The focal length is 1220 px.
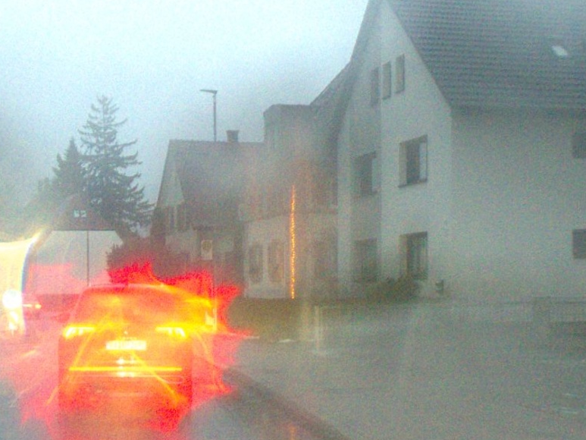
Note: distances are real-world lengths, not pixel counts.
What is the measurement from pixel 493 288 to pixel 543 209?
273 centimetres

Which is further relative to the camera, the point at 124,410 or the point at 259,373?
the point at 259,373

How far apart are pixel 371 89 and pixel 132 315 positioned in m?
28.2

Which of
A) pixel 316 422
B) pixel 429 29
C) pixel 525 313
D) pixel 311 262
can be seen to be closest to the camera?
pixel 316 422

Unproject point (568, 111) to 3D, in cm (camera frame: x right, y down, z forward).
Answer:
(786, -295, 3607)

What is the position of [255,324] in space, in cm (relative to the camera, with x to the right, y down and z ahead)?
(-113, 303, 3732)

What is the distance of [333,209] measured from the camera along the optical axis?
52497 millimetres

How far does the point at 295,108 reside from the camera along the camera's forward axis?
181ft

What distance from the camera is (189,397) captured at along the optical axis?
15346mm

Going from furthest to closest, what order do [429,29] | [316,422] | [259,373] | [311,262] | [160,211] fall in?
[160,211] > [311,262] > [429,29] > [259,373] > [316,422]

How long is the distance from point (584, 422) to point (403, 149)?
2679 centimetres

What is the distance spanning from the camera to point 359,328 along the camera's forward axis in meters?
35.2

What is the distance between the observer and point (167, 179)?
7699 centimetres

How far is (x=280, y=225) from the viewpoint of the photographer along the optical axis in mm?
53928

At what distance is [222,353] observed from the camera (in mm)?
15383

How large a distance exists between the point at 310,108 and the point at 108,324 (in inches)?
1593

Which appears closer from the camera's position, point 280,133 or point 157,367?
point 157,367

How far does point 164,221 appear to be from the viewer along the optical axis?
74783mm

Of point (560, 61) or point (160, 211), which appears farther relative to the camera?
point (160, 211)

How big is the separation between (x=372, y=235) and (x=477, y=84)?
795cm

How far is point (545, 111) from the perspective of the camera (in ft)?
119

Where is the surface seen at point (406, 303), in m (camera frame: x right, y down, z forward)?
(3.26, 2.31, 35.48)

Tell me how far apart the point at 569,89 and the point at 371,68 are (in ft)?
26.9
